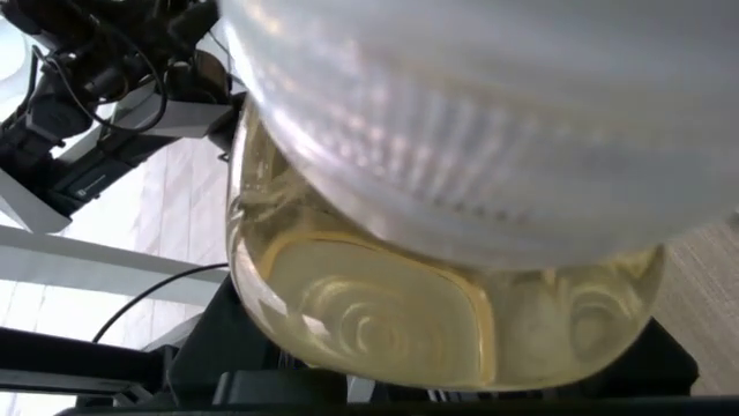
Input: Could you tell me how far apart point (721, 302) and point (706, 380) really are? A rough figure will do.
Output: around 6 centimeters
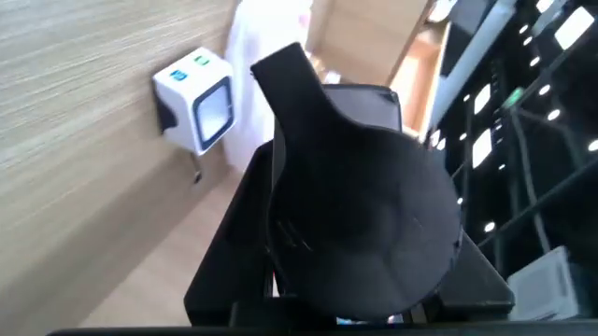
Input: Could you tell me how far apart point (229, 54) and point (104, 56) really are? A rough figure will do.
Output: around 21 centimeters
